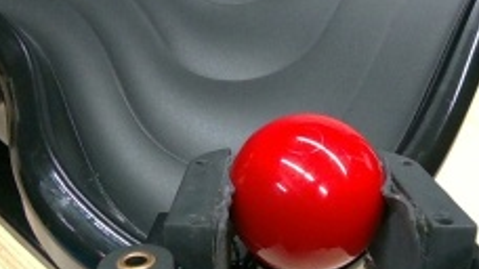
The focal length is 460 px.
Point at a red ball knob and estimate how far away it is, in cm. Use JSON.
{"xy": [309, 194], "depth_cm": 8.3}
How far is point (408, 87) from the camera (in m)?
0.14
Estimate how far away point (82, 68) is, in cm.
15.4
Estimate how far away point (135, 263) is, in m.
0.07
